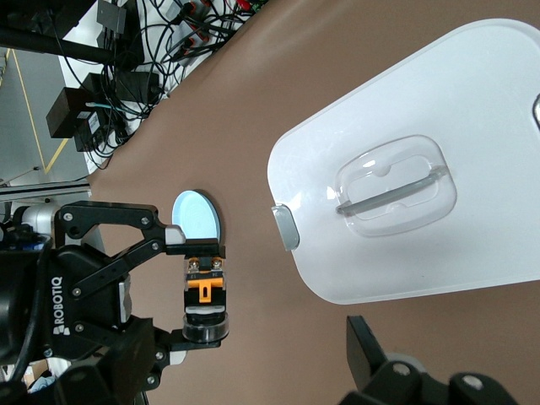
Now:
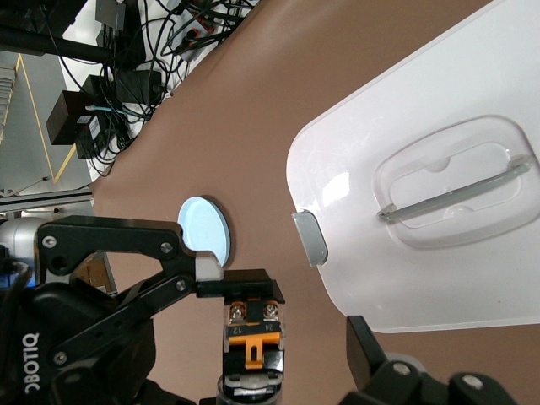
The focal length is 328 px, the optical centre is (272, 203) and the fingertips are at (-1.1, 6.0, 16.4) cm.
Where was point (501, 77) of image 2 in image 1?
[426, 106]
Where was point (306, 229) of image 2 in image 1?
[283, 219]
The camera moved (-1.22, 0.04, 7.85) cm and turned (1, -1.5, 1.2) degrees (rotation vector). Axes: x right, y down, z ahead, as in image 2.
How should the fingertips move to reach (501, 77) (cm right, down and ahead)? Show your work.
Same point in image 1: (426, 106)
Lens distortion: small
With the camera's turn undone = (426, 106) rotated by (-1, 1.5, -1.2) degrees = (434, 108)
Parallax in x = 434 - 501 = -67 px
Pixels from centre = 434 - 272 = 162 px
Depth = (focal length · move right - pixels from centre · move ahead) / parallax = (328 · (-1.22) - 162 · 7.85) / (-67) = (-400.16 - 1271.7) / (-67) = -1671.86 / (-67) = 25.0 cm
Right of the camera ≈ 17.8 cm
Down from the camera ≈ -9.8 cm
Offset = (right, down, depth) - fingertips = (17.8, -9.8, 25.0) - (-1.1, 6.0, 16.4) = (18.9, -15.8, 8.6) cm
Is that point where the fingertips would close? no
